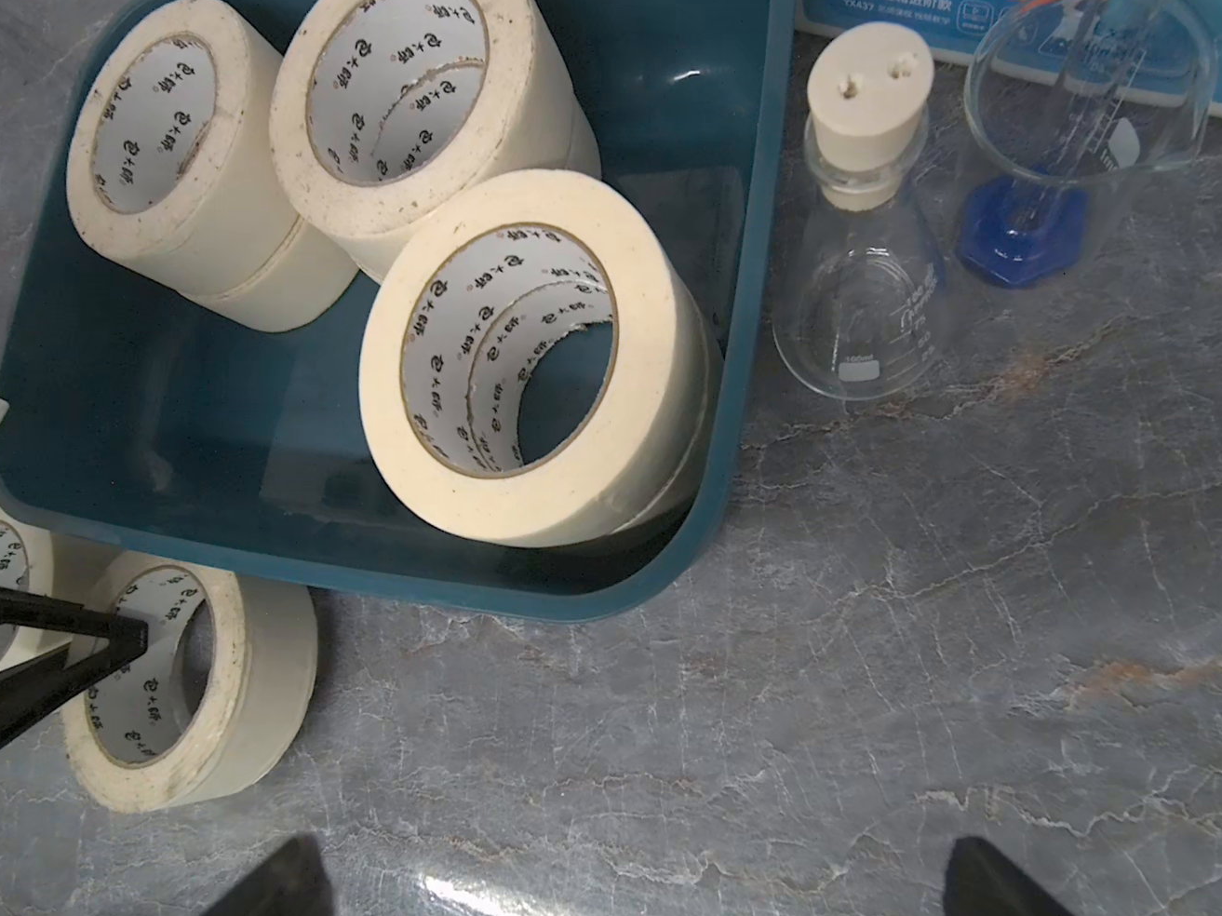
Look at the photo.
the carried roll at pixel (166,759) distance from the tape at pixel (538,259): 24.7 cm
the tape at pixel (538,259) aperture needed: 11.8 cm
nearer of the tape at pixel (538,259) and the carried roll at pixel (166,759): The tape
